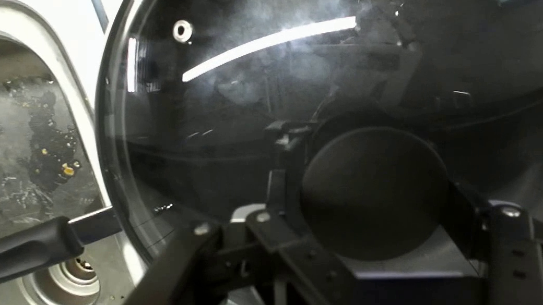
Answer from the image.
Is the surface at (x=33, y=215) located more distant from the camera compared to the surface at (x=515, y=272)? Answer yes or no.
Yes.
What distance separates the surface at (x=58, y=127) from the camera? Report lengths in meters. Answer in a sentence.
The picture puts the surface at (x=58, y=127) at a depth of 0.422 m.
For the surface at (x=83, y=125) and the surface at (x=434, y=202), which is farther from the camera? Answer in a sentence.
Ranking the surface at (x=83, y=125) and the surface at (x=434, y=202) by depth, the farther comes out as the surface at (x=83, y=125).
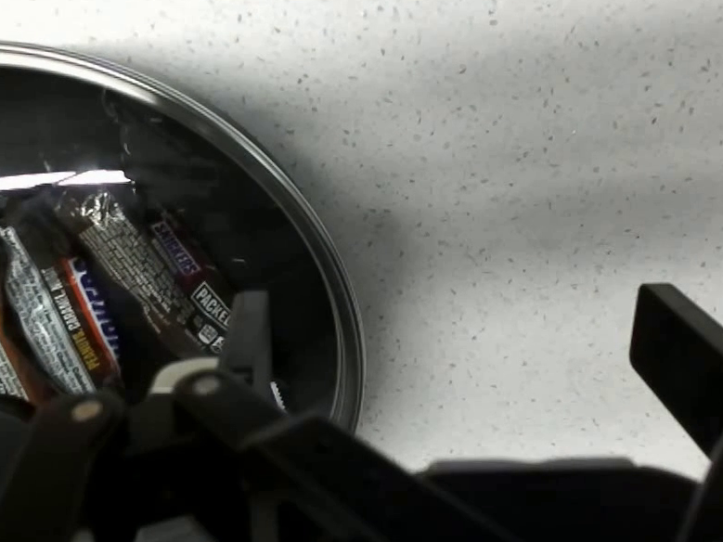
Is the surface at (x=191, y=168) located more distant from the camera compared to the surface at (x=344, y=509)? Answer yes or no.
Yes.
What distance separates the surface at (x=218, y=153) from the camera? Report lengths in meters. Answer in a sentence.
The picture puts the surface at (x=218, y=153) at a depth of 0.302 m.
For the surface at (x=95, y=70) and the surface at (x=76, y=328), which is farther from the camera? Answer in a sentence.
Ranking the surface at (x=95, y=70) and the surface at (x=76, y=328) by depth, the farther comes out as the surface at (x=76, y=328).
